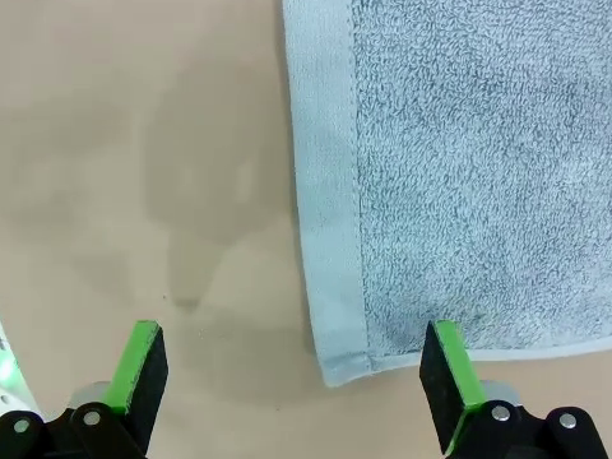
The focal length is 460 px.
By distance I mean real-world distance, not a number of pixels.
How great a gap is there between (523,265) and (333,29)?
0.096 m

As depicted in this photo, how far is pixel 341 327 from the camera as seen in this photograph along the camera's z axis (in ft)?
0.516

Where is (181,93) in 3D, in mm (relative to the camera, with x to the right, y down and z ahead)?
(-36, -39, 126)

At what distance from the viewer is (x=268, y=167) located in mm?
135

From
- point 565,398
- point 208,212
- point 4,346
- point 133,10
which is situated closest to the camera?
point 133,10

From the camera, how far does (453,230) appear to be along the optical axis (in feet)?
0.454

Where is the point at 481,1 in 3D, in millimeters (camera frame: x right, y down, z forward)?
(49, -62, 111)

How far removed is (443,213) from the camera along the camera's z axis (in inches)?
5.40

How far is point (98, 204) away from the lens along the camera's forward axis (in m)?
0.143

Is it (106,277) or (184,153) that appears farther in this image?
(106,277)

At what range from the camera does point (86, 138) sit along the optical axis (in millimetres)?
133

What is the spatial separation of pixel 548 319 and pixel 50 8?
199 mm

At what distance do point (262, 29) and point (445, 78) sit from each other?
5.2 centimetres

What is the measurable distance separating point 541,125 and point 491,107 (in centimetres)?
1.7

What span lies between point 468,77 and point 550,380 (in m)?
0.126

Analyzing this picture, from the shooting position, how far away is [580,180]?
0.130m

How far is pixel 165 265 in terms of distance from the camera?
0.496ft

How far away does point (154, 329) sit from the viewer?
0.127 meters

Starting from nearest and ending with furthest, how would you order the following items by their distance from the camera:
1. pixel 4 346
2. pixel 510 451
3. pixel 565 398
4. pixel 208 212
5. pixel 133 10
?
pixel 510 451 → pixel 133 10 → pixel 208 212 → pixel 565 398 → pixel 4 346

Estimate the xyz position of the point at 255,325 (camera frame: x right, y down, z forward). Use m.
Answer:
(-0.017, 0.034, 0.159)

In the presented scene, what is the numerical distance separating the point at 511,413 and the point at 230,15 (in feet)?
0.412

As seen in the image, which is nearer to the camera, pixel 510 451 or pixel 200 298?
pixel 510 451

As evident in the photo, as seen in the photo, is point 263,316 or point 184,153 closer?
point 184,153
